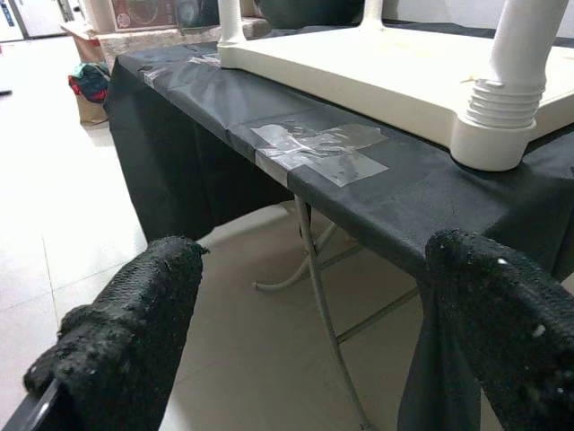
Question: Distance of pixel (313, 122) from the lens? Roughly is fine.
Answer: 0.40 m

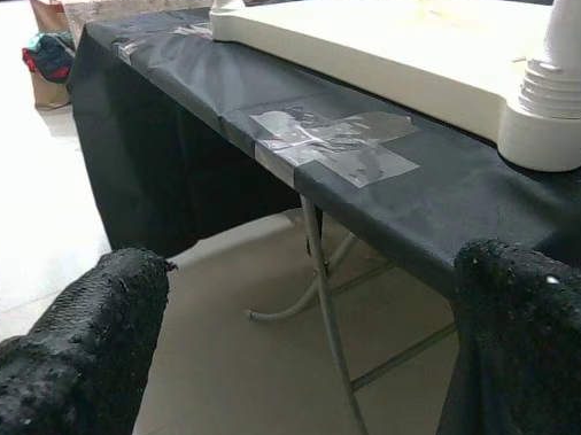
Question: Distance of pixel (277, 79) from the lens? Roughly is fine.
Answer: 0.49 m

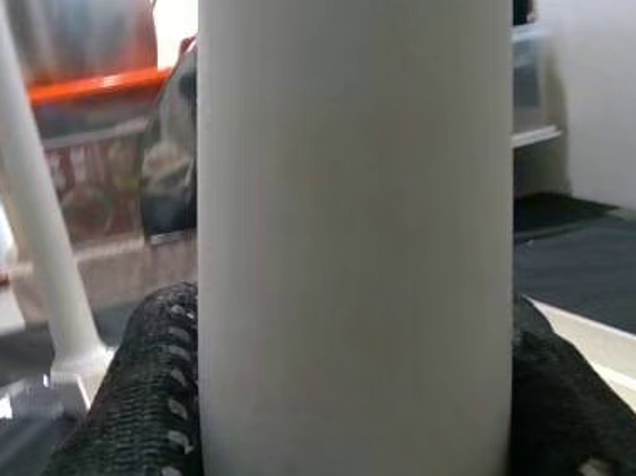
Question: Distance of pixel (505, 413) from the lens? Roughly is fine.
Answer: 0.07 m

